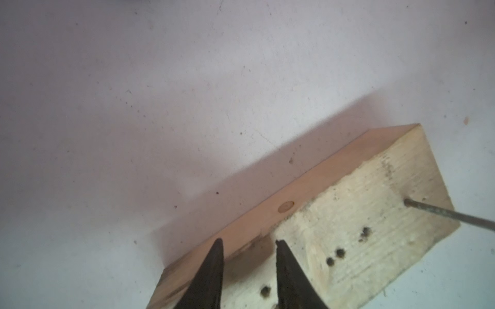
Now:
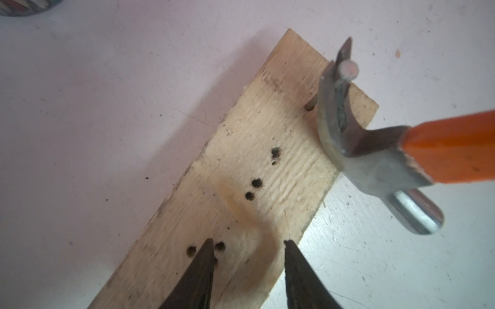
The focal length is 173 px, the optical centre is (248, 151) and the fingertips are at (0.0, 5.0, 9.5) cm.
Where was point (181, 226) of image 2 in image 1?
[265, 264]
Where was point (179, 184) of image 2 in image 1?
[277, 226]
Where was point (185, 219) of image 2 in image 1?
[271, 259]
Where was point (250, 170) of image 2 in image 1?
[339, 239]
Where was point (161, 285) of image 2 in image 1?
out of view
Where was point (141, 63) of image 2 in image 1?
[232, 75]
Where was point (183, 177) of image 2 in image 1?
[284, 222]
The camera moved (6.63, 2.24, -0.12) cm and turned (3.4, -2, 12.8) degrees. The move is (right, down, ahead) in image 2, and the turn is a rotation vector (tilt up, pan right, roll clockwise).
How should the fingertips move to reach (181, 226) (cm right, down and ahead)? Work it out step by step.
Match in image 1: (265, 264)
Lens distortion: small
Without the rotation = (265, 264) rotated by (-3.4, 2, -12.8) degrees = (299, 272)
Parallax in x = 299 - 181 = 118 px
Pixels from centre = 299 - 248 = 51 px
Depth = (focal length * move right - pixels from centre * move ahead) / parallax = (173 * 6.63 - 51 * (-0.12)) / 118 = (1146.99 - (-6.12)) / 118 = 1153.11 / 118 = 9.8 cm
Right of the camera: about -3.8 cm
Down from the camera: about 4.0 cm
Offset = (right, down, depth) - fingertips = (-3.8, 4.0, 9.8) - (0.0, 5.0, 9.5) = (-3.8, -1.0, 0.3) cm
Is that point where the fingertips would close? maybe
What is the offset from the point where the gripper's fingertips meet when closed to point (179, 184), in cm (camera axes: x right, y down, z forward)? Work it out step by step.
Match in image 1: (277, 226)
Lens distortion: small
Without the rotation = (277, 226) rotated by (-3.4, 2, -12.8) degrees = (302, 230)
Parallax in x = 302 - 179 = 123 px
Pixels from centre = 302 - 248 = 54 px
Depth = (focal length * move right - pixels from centre * move ahead) / parallax = (173 * 6.63 - 54 * (-0.12)) / 123 = (1146.99 - (-6.48)) / 123 = 1153.47 / 123 = 9.4 cm
Right of the camera: about -3.8 cm
Down from the camera: about 1.6 cm
Offset = (right, down, depth) - fingertips = (-3.8, 1.6, 9.4) - (0.0, 5.0, 9.5) = (-3.8, -3.4, -0.1) cm
Is that point where the fingertips would close? no
